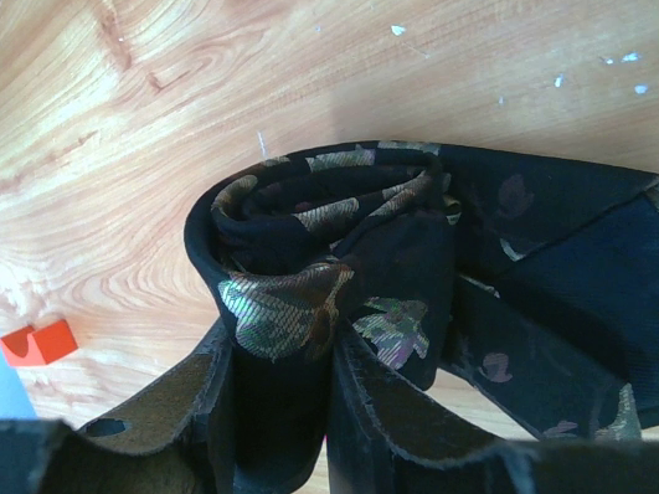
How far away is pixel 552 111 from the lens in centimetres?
14.3

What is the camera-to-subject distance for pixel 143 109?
239mm

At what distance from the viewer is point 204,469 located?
71 mm

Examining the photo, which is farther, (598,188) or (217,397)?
(598,188)

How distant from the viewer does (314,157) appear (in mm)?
155

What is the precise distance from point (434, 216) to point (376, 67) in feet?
0.186

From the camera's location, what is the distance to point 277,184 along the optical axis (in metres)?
0.144

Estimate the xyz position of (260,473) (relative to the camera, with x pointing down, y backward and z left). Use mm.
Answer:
(53, -124, 17)

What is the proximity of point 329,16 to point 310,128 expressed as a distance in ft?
0.120

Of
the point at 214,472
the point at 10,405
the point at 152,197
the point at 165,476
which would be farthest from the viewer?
the point at 10,405

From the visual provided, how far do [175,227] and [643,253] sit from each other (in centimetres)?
19.2

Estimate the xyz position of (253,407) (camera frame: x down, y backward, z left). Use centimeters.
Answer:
(3.5, -11.7, 1.7)

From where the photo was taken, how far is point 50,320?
1.256ft

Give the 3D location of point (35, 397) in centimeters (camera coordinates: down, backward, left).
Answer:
(13.7, -46.3, 26.7)

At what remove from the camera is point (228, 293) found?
0.106 m

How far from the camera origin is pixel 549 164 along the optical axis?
0.465ft

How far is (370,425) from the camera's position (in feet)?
0.254

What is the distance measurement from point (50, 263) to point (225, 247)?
0.926 ft

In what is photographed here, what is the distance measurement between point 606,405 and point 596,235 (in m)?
0.044

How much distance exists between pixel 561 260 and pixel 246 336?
8.9 cm

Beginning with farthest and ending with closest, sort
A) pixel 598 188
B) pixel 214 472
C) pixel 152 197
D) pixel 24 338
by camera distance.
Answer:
pixel 24 338 → pixel 152 197 → pixel 598 188 → pixel 214 472

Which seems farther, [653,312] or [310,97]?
[310,97]

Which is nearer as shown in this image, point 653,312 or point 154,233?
point 653,312
